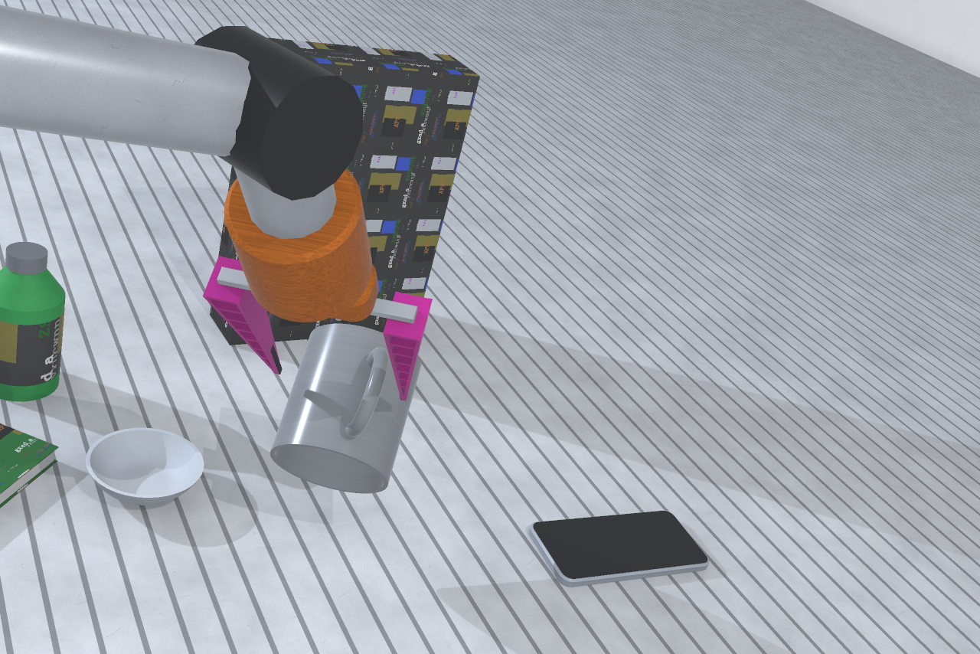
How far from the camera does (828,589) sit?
0.912 metres

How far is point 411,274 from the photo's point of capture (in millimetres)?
1079

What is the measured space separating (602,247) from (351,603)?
813mm

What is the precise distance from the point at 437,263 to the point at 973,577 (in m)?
0.669

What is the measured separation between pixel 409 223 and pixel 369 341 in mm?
321

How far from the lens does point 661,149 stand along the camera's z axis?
1957 mm

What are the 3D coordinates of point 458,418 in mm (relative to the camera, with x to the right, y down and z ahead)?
(-29, 86, 998)

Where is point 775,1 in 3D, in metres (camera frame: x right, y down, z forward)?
(1.127, -1.287, 4.187)

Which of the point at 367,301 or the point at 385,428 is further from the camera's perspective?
the point at 385,428

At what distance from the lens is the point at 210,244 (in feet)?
3.863

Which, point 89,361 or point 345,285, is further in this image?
point 89,361

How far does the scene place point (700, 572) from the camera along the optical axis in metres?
0.888

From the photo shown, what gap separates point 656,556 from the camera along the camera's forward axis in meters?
0.878

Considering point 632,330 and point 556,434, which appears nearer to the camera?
point 556,434

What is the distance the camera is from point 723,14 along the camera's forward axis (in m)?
3.558

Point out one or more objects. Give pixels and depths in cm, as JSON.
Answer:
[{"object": "phone", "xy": [617, 547], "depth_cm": 87.4}, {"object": "mug", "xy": [344, 412], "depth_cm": 71.7}]

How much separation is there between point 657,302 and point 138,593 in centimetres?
80.8

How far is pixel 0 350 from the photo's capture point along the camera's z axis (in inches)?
32.76
